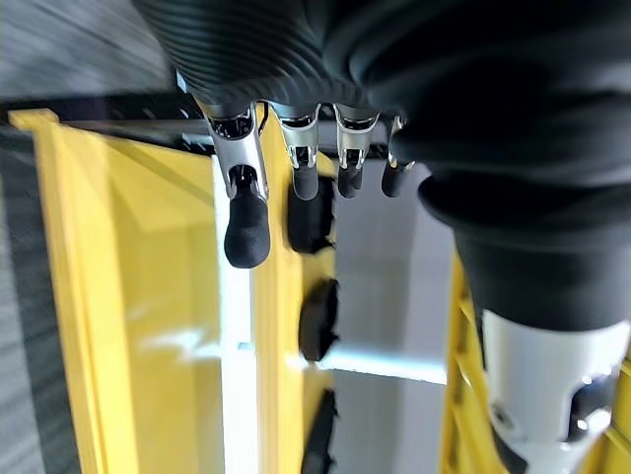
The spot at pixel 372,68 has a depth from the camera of 6.0 centimeters.
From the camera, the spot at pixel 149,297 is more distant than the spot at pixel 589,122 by 61.3 centimeters.
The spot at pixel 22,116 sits 45.2 centimeters from the camera.
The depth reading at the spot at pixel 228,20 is 6.6 centimeters.
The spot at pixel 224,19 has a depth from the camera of 6.6 centimeters.
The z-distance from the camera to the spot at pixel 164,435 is 74.2 centimeters.
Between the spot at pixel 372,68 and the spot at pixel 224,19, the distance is 3.4 centimeters.
